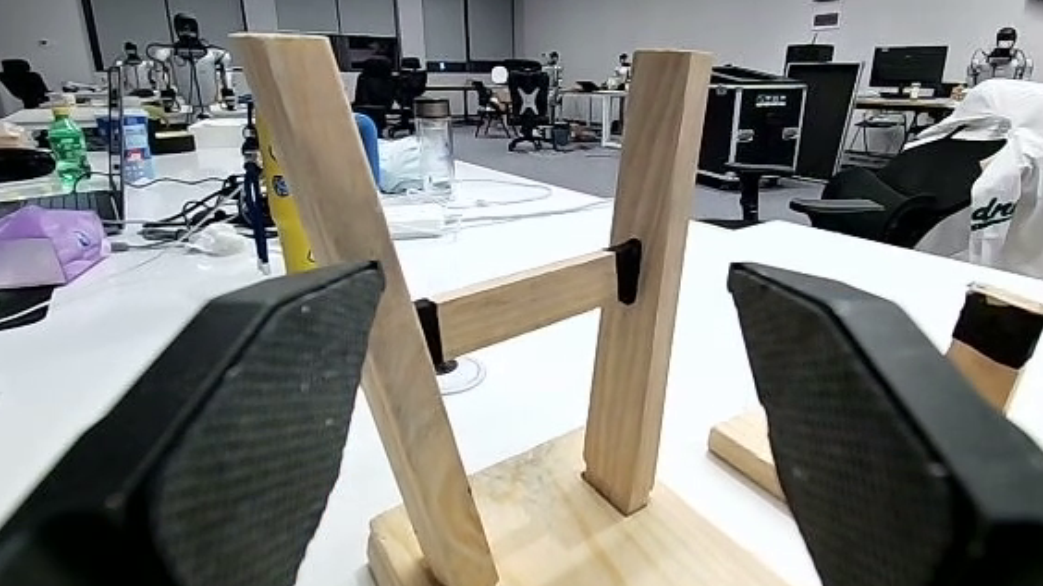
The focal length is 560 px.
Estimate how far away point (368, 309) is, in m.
0.092
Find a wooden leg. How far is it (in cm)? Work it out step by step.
Position in the image: (657, 170)
Edge pixels: (613, 504), (673, 53)
Apparent span = √((673 - 613)² + (504 - 53)²) = 455 px
True span ≈ 21.4 cm
Depth = focal length · true span / apparent span = 560 · 21.4 / 455 = 26.3 cm
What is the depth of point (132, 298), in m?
0.588
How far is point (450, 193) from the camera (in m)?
1.038
